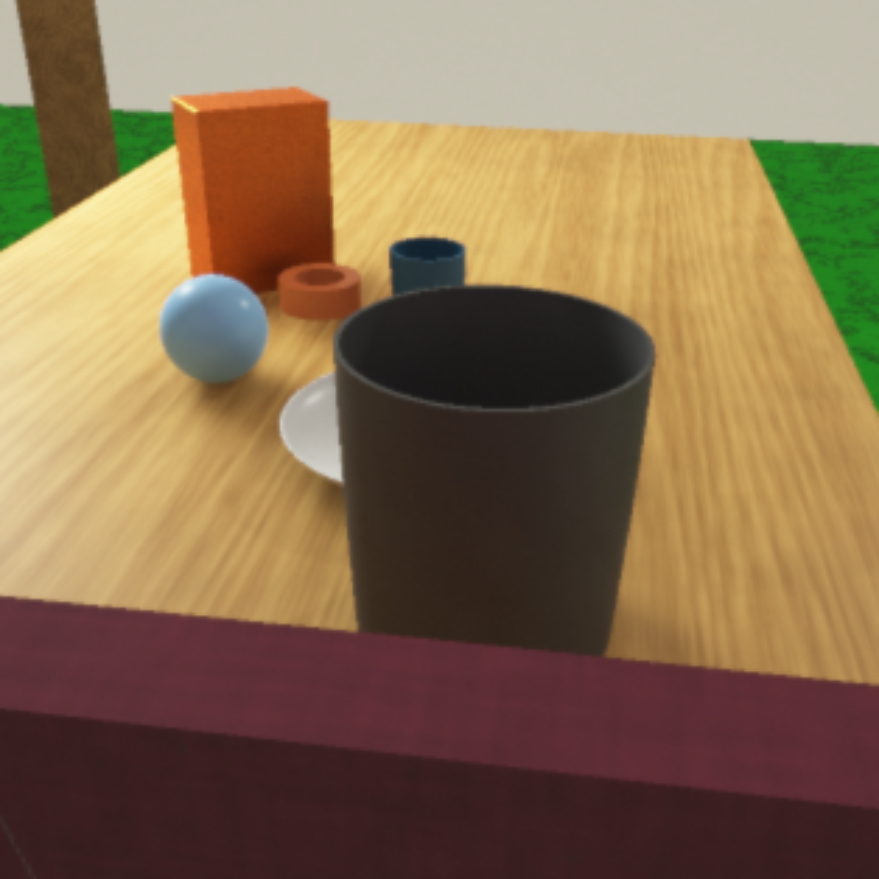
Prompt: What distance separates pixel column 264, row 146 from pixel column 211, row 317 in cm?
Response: 16.6 cm

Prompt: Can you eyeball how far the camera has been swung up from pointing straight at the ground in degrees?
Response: 62 deg

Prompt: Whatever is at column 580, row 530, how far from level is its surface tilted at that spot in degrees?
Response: 88 deg

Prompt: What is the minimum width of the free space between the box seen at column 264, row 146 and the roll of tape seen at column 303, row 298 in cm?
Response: 1.2 cm

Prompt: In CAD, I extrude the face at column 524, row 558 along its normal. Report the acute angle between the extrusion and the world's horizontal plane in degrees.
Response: 2 deg

